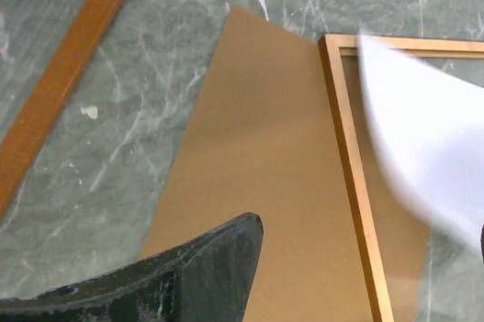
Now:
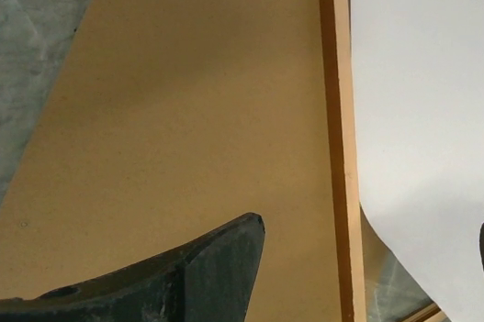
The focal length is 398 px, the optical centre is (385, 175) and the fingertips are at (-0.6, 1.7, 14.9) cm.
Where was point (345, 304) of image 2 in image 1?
out of view
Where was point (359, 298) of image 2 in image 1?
out of view
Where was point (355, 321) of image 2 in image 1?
out of view
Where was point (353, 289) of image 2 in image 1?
out of view
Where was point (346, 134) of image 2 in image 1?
[362, 203]
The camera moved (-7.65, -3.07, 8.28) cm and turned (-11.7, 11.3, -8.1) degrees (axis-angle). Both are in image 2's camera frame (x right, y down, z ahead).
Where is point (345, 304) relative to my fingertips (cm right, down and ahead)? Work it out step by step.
Match in image 1: out of view, so can't triangulate
Depth: about 38.3 cm
Right of the camera = (x - centre x) * depth / focal length = (345 - 385) * 38.3 / 398 = -3.8 cm
Down from the camera = (y - centre y) * depth / focal length = (304 - 175) * 38.3 / 398 = 12.4 cm
Offset = (right, down, depth) - fingertips = (-3.8, 12.4, 38.3) - (-0.6, 1.7, 14.9) = (-3.2, 10.7, 23.4) cm
Between the fingers? no
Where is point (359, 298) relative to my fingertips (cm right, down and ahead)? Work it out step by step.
Match in image 1: out of view, so can't triangulate
Depth: about 38.0 cm
Right of the camera: about -2.5 cm
Down from the camera: about 11.9 cm
Offset = (right, down, depth) - fingertips = (-2.5, 11.9, 38.0) - (-0.6, 1.7, 14.9) = (-1.9, 10.2, 23.1) cm
Between the fingers? no
